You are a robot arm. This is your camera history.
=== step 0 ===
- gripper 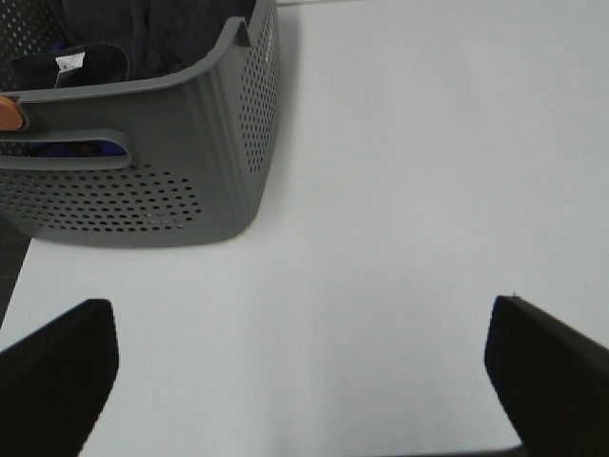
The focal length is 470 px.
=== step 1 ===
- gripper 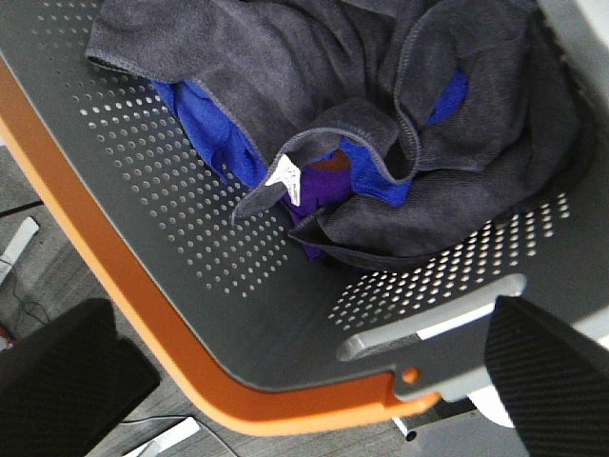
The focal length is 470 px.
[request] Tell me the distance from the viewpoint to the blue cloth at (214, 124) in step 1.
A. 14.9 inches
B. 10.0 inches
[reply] A
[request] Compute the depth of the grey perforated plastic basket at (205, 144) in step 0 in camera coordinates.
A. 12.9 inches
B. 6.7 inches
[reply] A
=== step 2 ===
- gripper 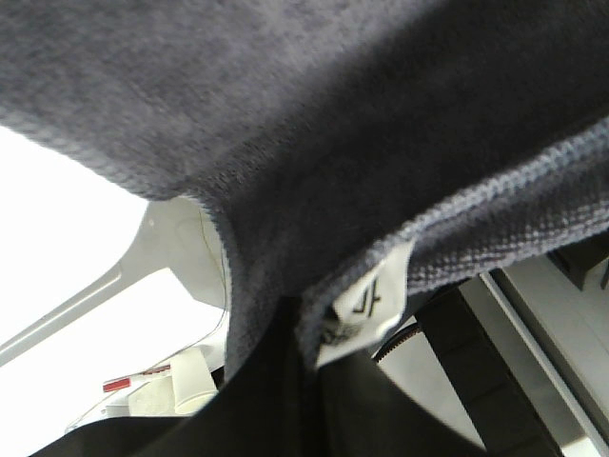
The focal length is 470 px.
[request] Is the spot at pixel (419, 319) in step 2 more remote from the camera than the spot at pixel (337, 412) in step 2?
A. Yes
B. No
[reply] A
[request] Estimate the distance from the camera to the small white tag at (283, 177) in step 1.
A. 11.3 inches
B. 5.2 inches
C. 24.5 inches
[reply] A
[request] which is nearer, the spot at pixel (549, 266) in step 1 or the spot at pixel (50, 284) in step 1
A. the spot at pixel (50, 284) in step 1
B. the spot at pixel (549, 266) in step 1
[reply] B
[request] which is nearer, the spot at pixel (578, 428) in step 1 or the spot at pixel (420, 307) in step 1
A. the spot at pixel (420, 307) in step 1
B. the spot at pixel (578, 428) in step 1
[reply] B
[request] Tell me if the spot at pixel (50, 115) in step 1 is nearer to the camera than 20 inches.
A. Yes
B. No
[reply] A
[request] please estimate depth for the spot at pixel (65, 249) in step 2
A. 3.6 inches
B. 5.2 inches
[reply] B
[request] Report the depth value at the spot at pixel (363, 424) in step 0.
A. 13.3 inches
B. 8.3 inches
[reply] A
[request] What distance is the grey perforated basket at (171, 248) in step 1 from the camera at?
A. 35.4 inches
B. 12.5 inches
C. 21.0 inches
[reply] B
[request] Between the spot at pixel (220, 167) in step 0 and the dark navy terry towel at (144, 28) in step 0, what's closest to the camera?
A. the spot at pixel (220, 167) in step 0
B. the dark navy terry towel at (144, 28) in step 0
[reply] A
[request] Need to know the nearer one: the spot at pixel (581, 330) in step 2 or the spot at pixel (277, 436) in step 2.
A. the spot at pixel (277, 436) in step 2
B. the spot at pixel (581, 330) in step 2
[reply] A
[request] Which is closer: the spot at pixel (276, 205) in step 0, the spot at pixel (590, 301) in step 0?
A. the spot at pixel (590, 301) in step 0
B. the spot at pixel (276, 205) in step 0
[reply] A
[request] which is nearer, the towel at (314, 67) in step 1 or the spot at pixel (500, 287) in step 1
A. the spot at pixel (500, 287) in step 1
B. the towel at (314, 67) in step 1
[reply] A
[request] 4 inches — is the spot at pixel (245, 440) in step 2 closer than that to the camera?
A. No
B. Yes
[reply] B
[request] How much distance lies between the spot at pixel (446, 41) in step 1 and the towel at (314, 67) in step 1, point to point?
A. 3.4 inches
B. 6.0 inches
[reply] A
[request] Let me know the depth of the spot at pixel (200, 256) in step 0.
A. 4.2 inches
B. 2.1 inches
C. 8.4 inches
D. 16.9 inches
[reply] D
